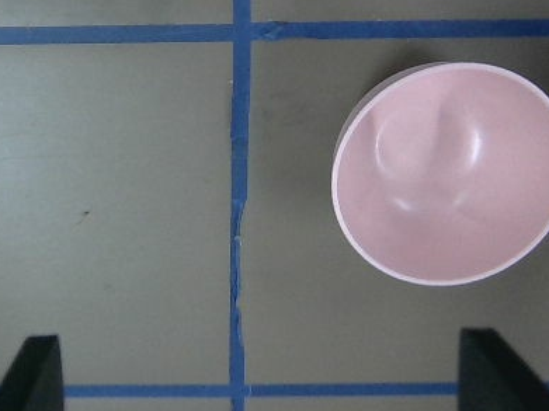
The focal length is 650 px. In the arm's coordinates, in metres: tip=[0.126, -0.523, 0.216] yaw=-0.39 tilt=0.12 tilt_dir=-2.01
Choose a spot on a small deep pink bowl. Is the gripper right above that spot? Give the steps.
Small deep pink bowl: pixel (452, 160)
Where the gripper would land: (233, 127)
Error right in the picture ≈ 0.127 m
Error up in the picture ≈ -0.021 m
Picture right, in the arm's axes = (cos(yaw), sin(yaw)) = (cos(-0.39), sin(-0.39)) = (0.925, -0.380)
Picture up, in the arm's axes = (-sin(yaw), cos(yaw)) = (0.380, 0.925)
Move = error right * picture right + error up * picture up = 0.127 * (0.925, -0.380) + (-0.021) * (0.380, 0.925) = (0.109, -0.068) m
Target = tip + move = (0.126, -0.523) + (0.109, -0.068) = (0.235, -0.591) m
Distance to move = sqrt(0.109^2 + (-0.068)^2) = 0.128 m
Lined up (within 0.02 m)? 0.128 >= 0.02, so no
